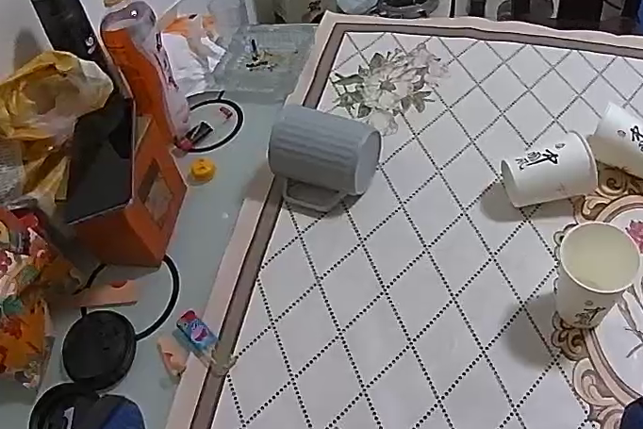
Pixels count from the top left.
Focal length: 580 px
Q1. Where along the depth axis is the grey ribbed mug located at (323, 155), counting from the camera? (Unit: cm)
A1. 59.1 cm

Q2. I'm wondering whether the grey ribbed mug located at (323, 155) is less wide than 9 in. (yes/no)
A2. yes

